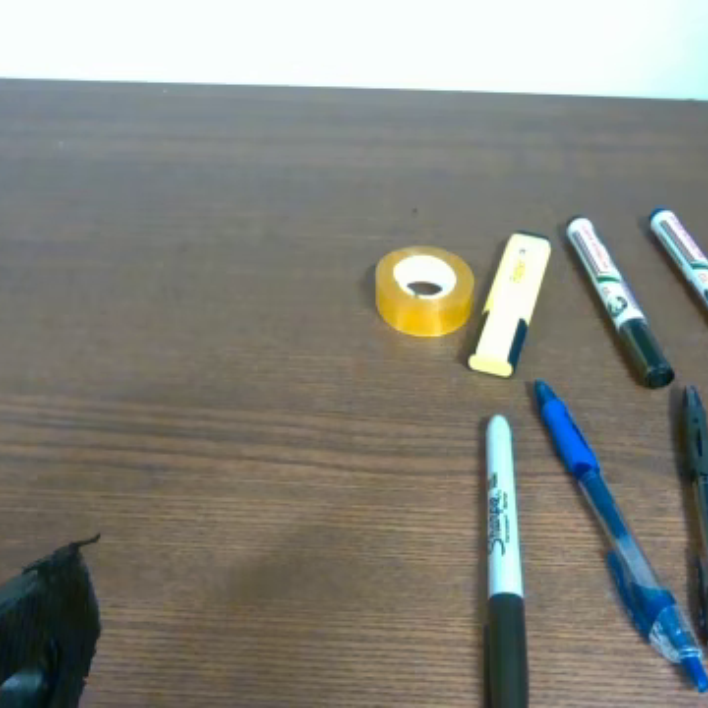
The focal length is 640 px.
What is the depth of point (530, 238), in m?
0.381
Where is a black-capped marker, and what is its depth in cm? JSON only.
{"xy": [620, 299], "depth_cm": 34.2}
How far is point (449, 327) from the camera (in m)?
0.342
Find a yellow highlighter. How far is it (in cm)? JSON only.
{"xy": [508, 301], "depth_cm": 34.1}
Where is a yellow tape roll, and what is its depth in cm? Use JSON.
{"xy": [423, 294], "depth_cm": 35.9}
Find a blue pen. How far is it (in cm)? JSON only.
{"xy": [602, 502], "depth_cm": 26.1}
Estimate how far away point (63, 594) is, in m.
0.085
